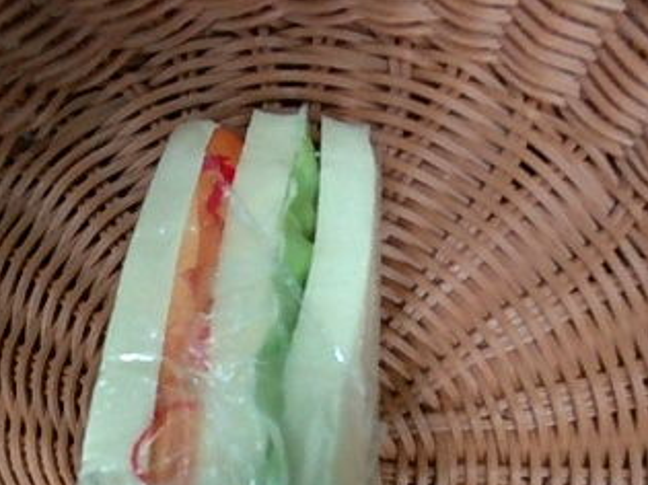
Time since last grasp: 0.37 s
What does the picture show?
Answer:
A sandwich with white bread and orange, red and green fillings, in clear plastic wrap, lies in a brown woven basket.
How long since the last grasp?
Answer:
It has been 0.37 s since the last grasp.
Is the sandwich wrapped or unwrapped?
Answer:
Wrapped in clear plastic
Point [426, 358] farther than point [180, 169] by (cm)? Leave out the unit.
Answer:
5.5
